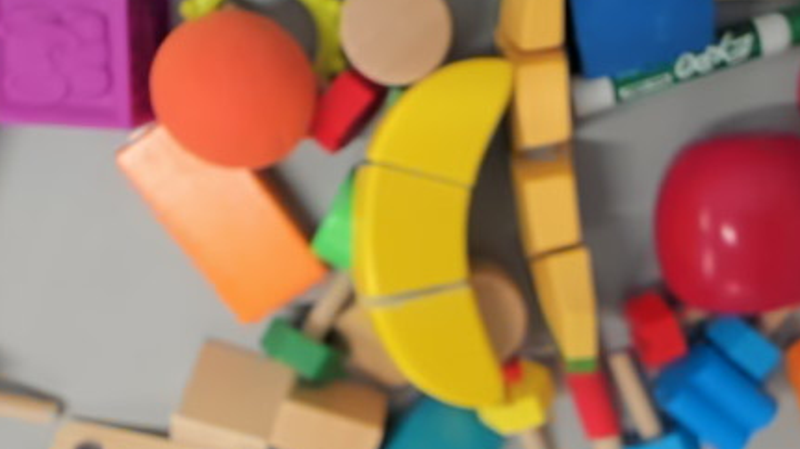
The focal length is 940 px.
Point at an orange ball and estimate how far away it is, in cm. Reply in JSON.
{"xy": [232, 88], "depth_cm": 34.3}
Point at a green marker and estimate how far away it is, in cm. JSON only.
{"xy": [724, 51], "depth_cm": 39.5}
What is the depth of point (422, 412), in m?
0.427
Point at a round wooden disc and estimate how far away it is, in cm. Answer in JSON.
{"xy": [396, 25], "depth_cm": 36.1}
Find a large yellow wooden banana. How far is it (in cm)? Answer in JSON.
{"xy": [418, 232], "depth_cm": 35.7}
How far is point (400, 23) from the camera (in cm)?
36.1
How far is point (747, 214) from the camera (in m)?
0.361
